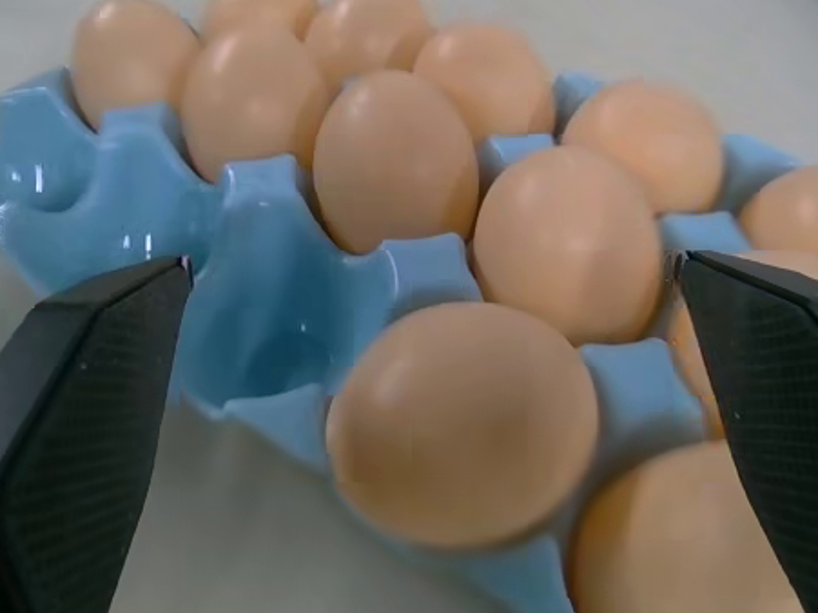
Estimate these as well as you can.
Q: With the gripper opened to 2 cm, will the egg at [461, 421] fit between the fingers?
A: no
